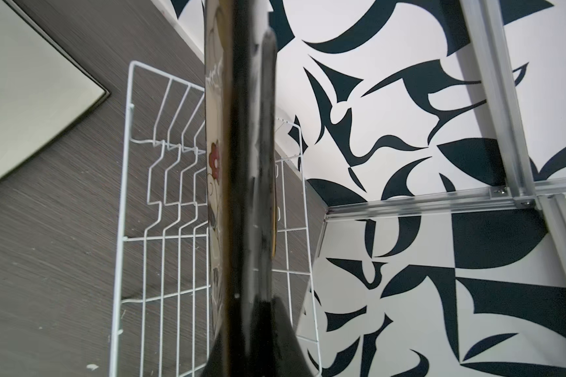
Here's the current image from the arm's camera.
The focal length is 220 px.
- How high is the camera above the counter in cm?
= 38.6
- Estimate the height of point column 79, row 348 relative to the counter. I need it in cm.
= 0.0
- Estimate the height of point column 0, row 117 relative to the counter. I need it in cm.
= 3.4
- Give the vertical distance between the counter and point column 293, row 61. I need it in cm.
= 14.4
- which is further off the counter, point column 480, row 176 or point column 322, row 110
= point column 480, row 176
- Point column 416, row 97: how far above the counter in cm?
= 30.3
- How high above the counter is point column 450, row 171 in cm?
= 31.1
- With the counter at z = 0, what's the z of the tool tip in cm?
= 30.7
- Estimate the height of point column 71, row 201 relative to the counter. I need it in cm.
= 0.0
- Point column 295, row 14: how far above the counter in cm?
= 19.3
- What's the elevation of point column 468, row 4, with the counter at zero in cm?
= 39.0
